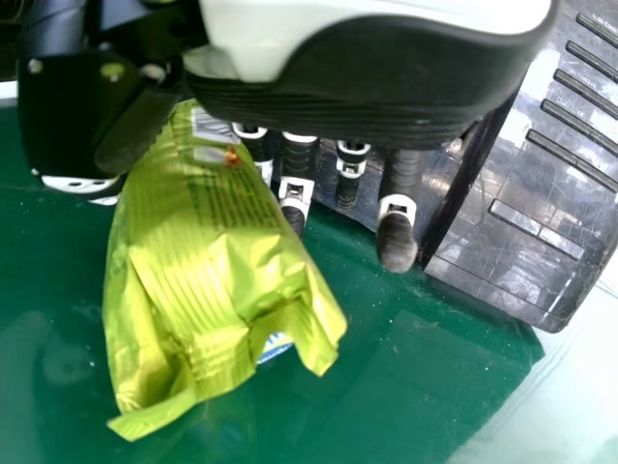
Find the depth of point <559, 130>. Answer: ~15.2 cm
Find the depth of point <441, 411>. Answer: ~11.1 cm
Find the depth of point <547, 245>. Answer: ~16.4 cm
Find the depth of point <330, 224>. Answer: ~22.6 cm
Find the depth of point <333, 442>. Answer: ~8.7 cm
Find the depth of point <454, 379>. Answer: ~12.9 cm
